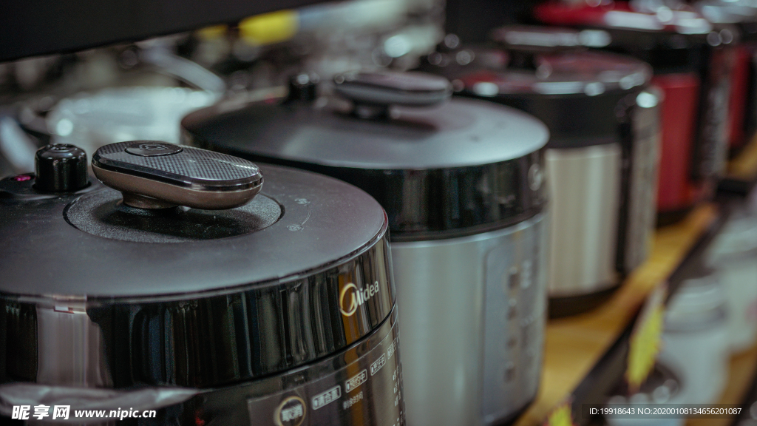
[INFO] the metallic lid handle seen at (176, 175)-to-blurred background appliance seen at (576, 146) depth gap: 41.7 cm
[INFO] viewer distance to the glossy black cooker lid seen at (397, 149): 89.9 cm
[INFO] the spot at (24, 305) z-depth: 67.2 cm
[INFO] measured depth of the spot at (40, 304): 67.0 cm
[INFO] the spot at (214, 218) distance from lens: 75.5 cm
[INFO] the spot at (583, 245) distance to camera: 118.7 cm
